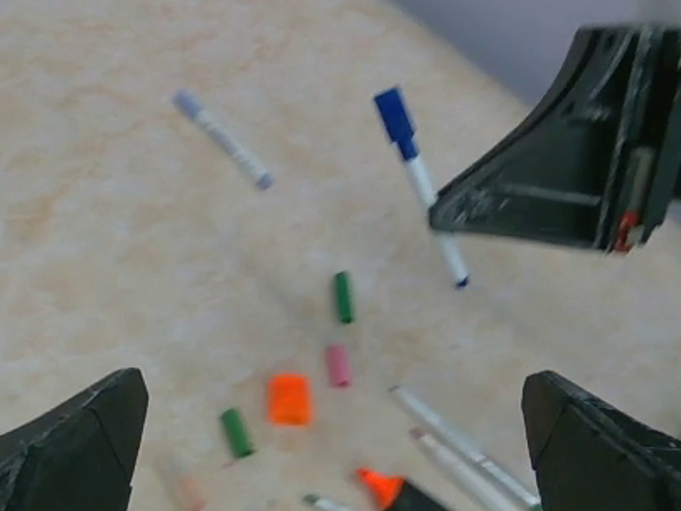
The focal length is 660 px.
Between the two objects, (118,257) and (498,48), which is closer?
(118,257)

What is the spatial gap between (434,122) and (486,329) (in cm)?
25.9

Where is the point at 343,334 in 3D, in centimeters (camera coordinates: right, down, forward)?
(0.2, 5.9, 48.6)

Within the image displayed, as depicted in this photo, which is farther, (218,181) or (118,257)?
(218,181)

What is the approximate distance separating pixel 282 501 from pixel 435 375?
0.513 feet

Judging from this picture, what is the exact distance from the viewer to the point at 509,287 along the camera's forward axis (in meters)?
0.573

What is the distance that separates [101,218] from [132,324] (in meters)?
0.096

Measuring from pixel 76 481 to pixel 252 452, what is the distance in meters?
0.306

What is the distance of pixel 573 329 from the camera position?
565 mm

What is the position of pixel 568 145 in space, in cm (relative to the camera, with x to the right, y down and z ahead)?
(10.6, -5.1, 31.2)

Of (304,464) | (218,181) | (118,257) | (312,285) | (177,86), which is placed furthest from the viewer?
(177,86)

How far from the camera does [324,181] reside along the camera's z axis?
58.8 centimetres

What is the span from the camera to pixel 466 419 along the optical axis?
471 millimetres

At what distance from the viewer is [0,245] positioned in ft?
1.463

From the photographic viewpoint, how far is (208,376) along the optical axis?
43.0cm

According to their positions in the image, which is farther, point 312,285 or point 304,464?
point 312,285

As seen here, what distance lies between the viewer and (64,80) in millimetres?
569

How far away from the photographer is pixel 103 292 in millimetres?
447

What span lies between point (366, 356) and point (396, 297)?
0.066m

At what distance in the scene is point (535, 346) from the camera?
0.537 m

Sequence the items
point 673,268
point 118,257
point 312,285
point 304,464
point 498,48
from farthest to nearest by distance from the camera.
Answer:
point 498,48 > point 673,268 > point 312,285 > point 118,257 > point 304,464

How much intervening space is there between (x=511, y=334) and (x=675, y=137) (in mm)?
273

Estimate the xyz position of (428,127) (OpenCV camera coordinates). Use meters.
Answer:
(0.091, -0.130, 0.688)
